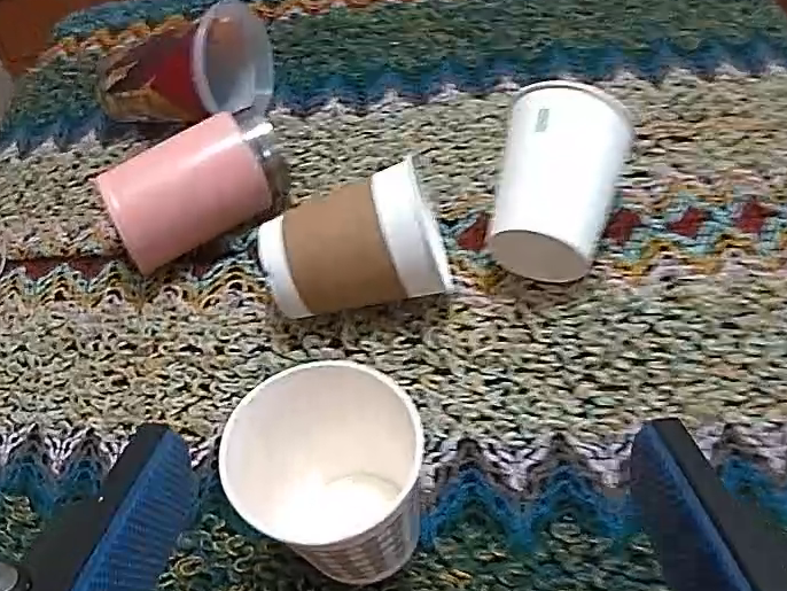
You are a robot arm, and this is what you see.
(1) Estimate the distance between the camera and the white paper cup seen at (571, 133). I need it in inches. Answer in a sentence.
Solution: It's about 13.4 in away.
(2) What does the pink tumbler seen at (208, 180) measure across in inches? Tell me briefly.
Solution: Roughly 2.4 in.
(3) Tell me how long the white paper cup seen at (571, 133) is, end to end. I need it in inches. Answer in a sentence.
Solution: It's 4.0 in long.
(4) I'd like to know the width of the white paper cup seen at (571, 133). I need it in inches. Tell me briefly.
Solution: Around 2.3 in, I'd say.
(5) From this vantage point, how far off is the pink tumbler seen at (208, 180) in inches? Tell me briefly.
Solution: Estimated at 14.9 in.
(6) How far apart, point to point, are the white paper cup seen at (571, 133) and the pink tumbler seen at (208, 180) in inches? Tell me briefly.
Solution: Best guess: 7.7 in.
